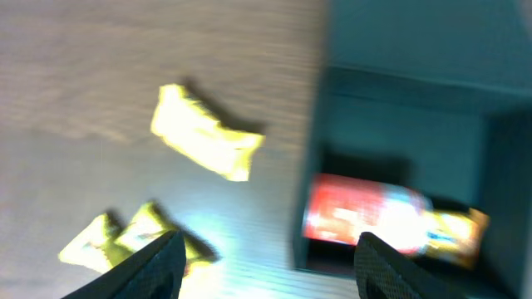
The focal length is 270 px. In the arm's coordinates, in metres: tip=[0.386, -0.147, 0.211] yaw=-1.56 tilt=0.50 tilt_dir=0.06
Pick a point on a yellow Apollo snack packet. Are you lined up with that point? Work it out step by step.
Yellow Apollo snack packet: pixel (219, 146)
Going straight down, the gripper lands at: (272, 187)
Gap right in the image ≈ -0.056 m
Gap up in the image ≈ 0.046 m
Image right, in the arm's axes = (cos(yaw), sin(yaw)) = (cos(-1.56), sin(-1.56)) = (0.011, -1.000)
Image up, in the arm's axes = (-sin(yaw), cos(yaw)) = (1.000, 0.011)
Move = gap right * image right + gap up * image up = -0.056 * (0.011, -1.000) + 0.046 * (1.000, 0.011) = (0.045, 0.057) m
New position = tip + move = (0.386, -0.147) + (0.045, 0.057) = (0.431, -0.090) m
Distance to move = sqrt(0.045^2 + 0.057^2) = 0.073 m
Lined up (within 0.02 m)? 0.073 >= 0.02, so no
